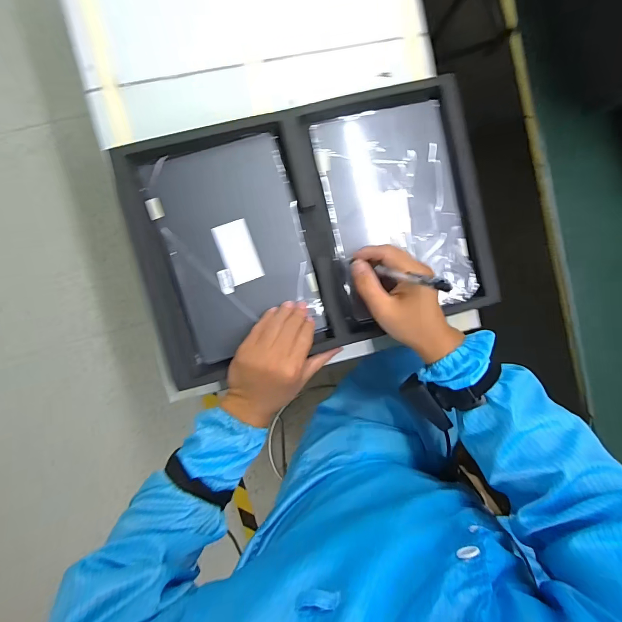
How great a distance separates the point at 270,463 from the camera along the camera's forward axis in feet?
3.535

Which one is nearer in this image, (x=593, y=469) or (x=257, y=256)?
(x=593, y=469)

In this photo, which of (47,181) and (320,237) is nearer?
(320,237)

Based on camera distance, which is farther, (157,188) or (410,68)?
(410,68)

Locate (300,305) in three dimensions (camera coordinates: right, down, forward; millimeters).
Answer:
(-13, -7, 454)

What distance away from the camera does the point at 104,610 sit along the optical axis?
0.914 ft

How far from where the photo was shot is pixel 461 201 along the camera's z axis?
46.3cm

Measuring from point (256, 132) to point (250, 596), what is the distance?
46.6cm

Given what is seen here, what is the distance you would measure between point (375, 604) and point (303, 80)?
0.546 metres

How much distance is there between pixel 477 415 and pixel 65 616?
0.403 meters

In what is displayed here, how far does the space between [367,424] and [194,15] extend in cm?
64.5

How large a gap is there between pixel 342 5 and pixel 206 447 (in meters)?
0.611

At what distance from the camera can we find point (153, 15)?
1.619 ft

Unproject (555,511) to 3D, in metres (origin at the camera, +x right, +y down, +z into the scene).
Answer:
(0.235, 0.193, 0.341)

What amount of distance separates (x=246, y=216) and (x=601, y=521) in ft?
1.564

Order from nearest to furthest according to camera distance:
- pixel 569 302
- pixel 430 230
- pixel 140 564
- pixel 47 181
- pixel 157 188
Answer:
pixel 140 564, pixel 569 302, pixel 157 188, pixel 430 230, pixel 47 181

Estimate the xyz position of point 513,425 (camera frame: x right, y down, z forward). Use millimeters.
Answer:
(203, 114, 355)

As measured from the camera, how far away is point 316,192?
449 mm

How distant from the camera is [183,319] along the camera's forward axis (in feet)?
1.489

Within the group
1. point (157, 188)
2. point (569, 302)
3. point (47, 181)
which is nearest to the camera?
point (569, 302)

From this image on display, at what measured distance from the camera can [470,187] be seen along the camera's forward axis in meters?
0.455

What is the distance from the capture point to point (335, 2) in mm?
501

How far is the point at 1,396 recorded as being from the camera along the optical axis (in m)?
1.155
